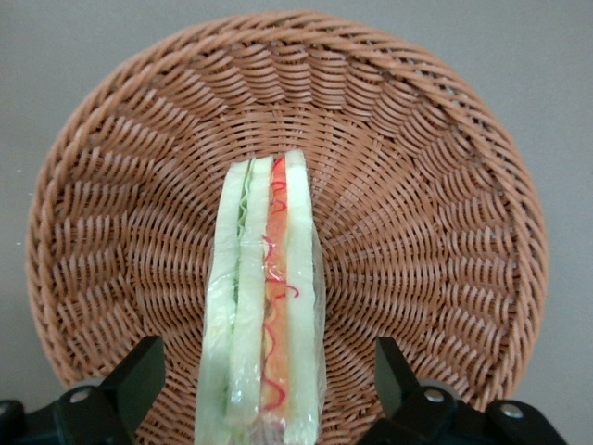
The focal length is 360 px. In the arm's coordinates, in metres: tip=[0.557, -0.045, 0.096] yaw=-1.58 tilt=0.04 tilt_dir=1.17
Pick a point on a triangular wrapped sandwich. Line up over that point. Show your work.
Triangular wrapped sandwich: pixel (266, 305)
Where the gripper would land: (272, 342)
Error right in the image ≈ -0.001 m
Error up in the image ≈ 0.018 m
Image right, in the arm's axes = (cos(yaw), sin(yaw)) = (cos(-1.58), sin(-1.58)) = (-0.009, -1.000)
Image up, in the arm's axes = (-sin(yaw), cos(yaw)) = (1.000, -0.009)
Move = error right × image right + error up × image up = -0.001 × (-0.009, -1.000) + 0.018 × (1.000, -0.009) = (0.018, 0.001) m
New position = tip + move = (0.557, -0.045) + (0.018, 0.001) = (0.575, -0.044) m
Distance to move = √(0.018² + 0.001²) = 0.018 m
Lined up already (within 0.02 m)? 0.018 < 0.02, so yes
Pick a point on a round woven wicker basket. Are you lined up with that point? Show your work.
Round woven wicker basket: pixel (436, 232)
Where the gripper would land: (272, 342)
Error right in the image ≈ 0.100 m
Error up in the image ≈ 0.037 m
Image right, in the arm's axes = (cos(yaw), sin(yaw)) = (cos(-1.58), sin(-1.58)) = (-0.009, -1.000)
Image up, in the arm's axes = (-sin(yaw), cos(yaw)) = (1.000, -0.009)
Move = error right × image right + error up × image up = 0.100 × (-0.009, -1.000) + 0.037 × (1.000, -0.009) = (0.036, -0.100) m
New position = tip + move = (0.557, -0.045) + (0.036, -0.100) = (0.593, -0.145) m
Distance to move = √(0.036² + (-0.100)²) = 0.106 m
Lined up (within 0.02 m)? 0.106 ≥ 0.02, so no
